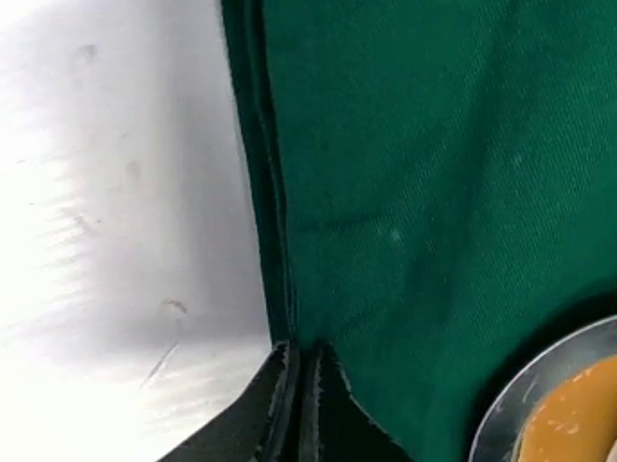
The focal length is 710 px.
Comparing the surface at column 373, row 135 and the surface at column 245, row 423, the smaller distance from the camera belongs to the surface at column 245, row 423.
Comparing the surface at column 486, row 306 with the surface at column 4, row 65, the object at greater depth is the surface at column 486, row 306.
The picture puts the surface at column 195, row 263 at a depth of 6 inches.
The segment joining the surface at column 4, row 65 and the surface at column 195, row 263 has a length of 2 inches.
